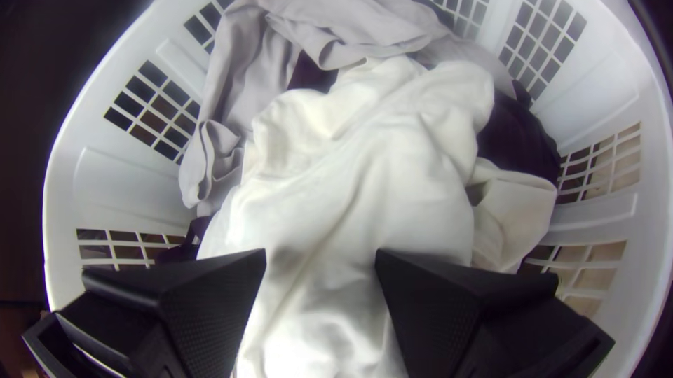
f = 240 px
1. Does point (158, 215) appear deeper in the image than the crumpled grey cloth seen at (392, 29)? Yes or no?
yes
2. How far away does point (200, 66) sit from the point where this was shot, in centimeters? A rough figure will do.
21 centimeters
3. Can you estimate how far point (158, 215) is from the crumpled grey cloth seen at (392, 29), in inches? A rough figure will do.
13 inches
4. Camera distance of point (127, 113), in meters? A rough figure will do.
0.19 meters
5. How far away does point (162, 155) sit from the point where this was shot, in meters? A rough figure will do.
0.25 meters
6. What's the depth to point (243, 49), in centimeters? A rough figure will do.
22 centimeters
